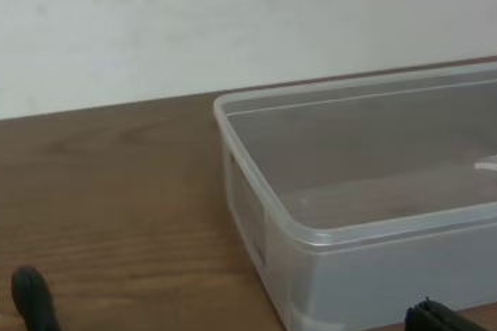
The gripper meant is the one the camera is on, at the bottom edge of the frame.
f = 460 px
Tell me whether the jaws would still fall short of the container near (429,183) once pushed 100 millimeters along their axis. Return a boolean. true
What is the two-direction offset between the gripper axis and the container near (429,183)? 226 millimeters to the right, then 130 millimeters down
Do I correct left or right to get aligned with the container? right
